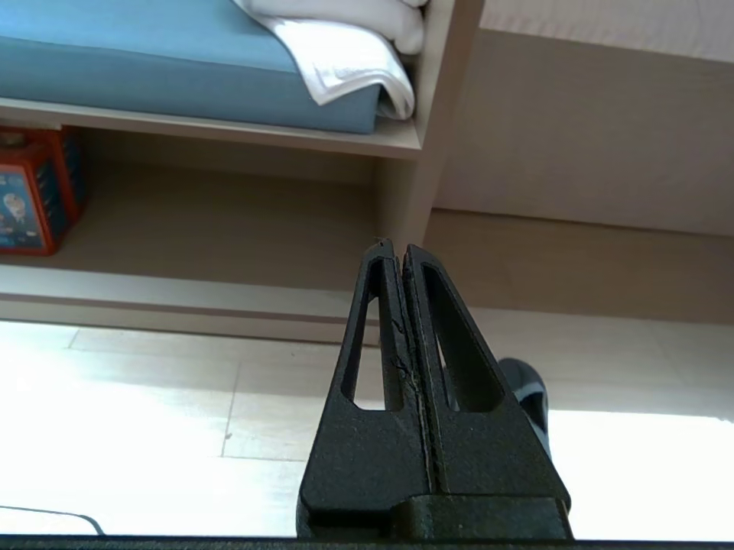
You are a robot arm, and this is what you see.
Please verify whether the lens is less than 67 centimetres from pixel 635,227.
nope
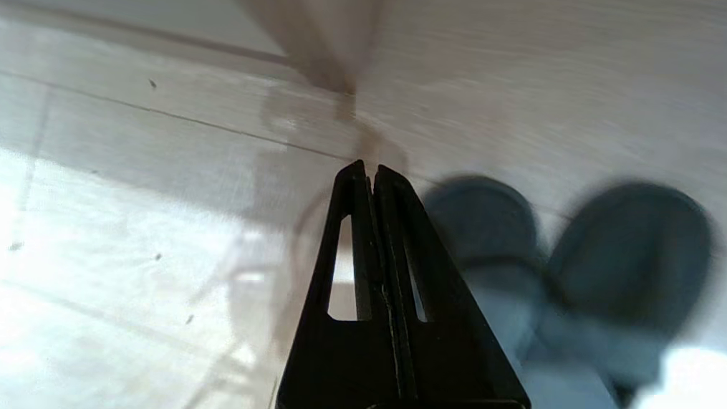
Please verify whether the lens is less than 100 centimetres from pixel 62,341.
yep
